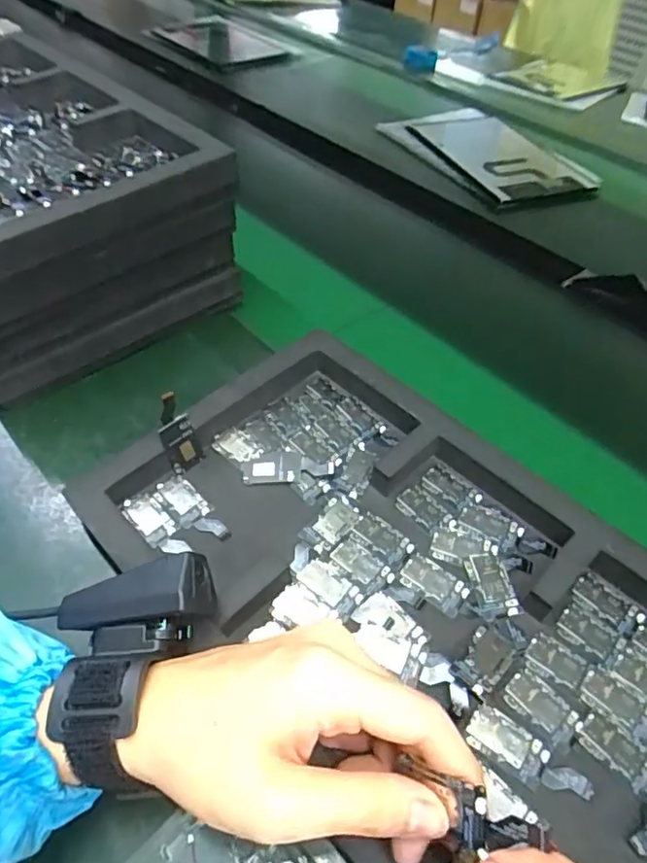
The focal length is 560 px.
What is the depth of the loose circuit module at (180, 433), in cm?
36.5
